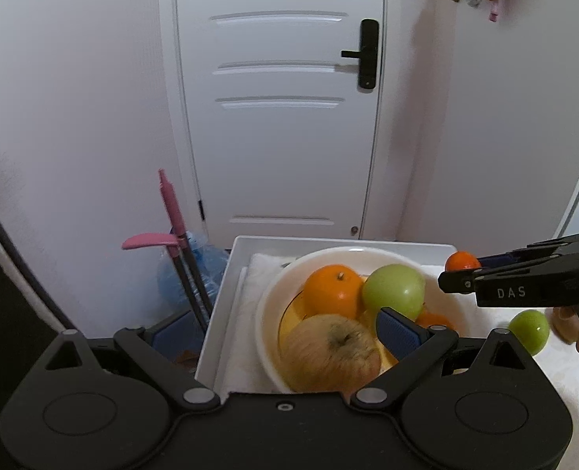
- pixel <225, 20> distance to camera: 84.6 cm
- pixel <87, 332> z-depth: 60.5 cm
- farther item, pixel <106, 162> vs pixel <268, 96>: pixel <268, 96>
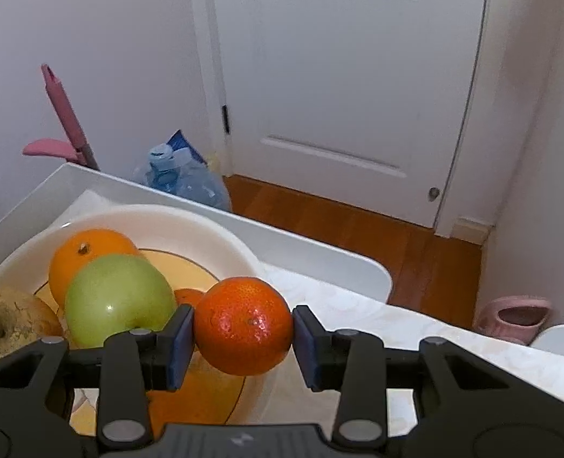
- pixel <34, 361> distance to camera: 7.5 cm
- pixel <271, 23> z-depth: 104.0 cm
- farther item, pixel <83, 367> vs pixel <268, 311>: pixel <268, 311>
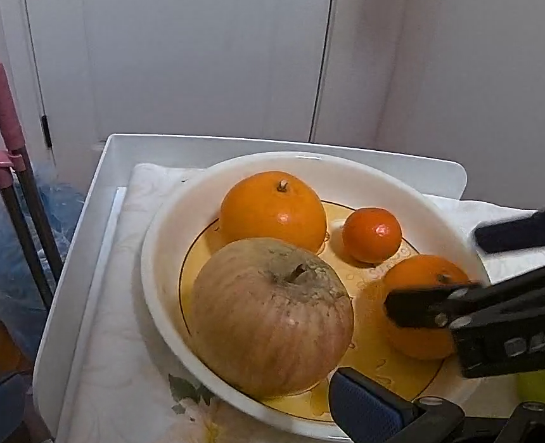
- pixel <412, 84> distance to camera: 111.2 cm
- pixel <269, 213> z-depth: 25.0 cm
- farther item, pixel <73, 203> vs pixel <124, 419>: pixel <73, 203>
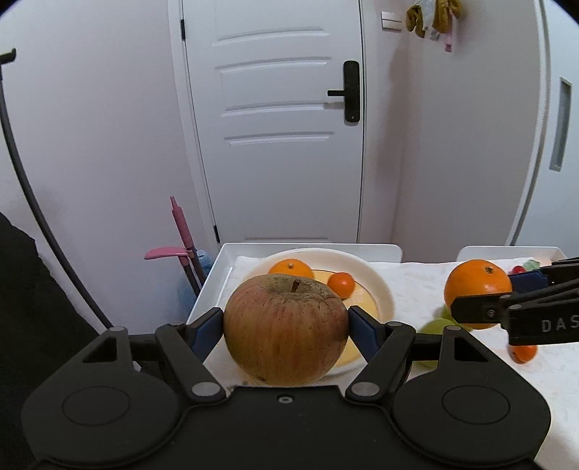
- pixel <339, 165> distance to camera: 118.6 cm
- pixel <81, 217> z-depth: 57.4 cm
- farther item, pixel <130, 112> vs pixel <343, 124>: pixel <343, 124>
